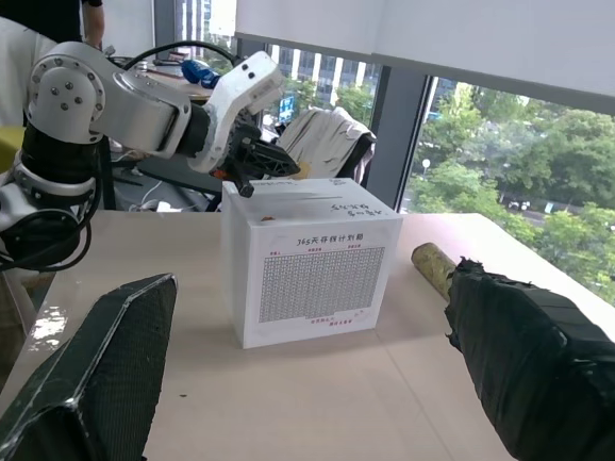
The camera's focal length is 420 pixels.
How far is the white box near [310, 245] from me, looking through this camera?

406 mm.

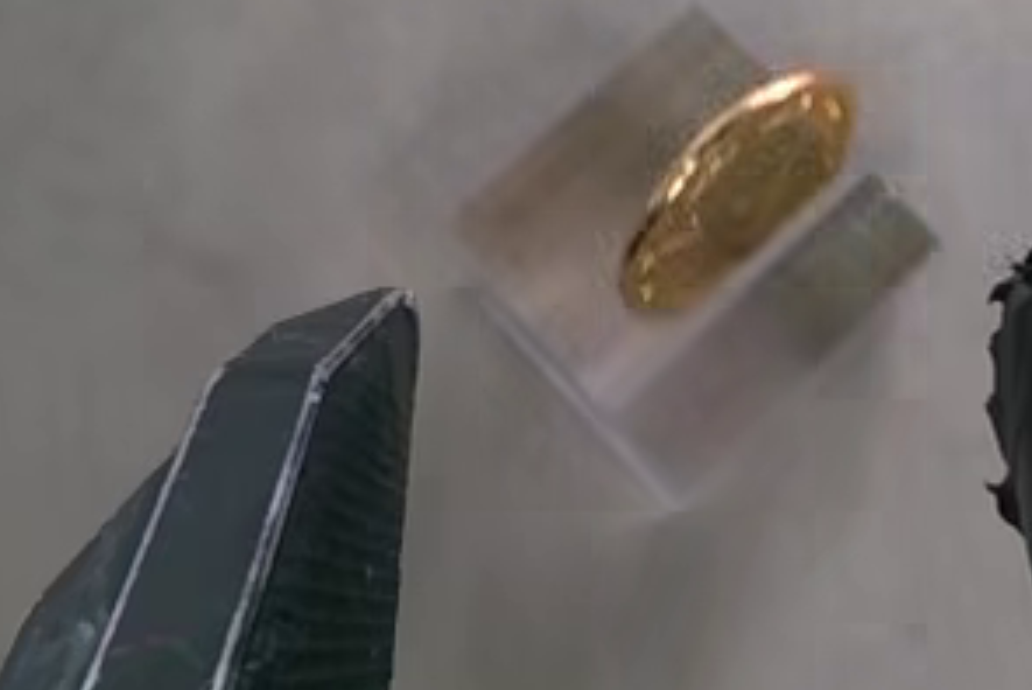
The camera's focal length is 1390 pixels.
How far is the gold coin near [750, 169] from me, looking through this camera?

121 mm.

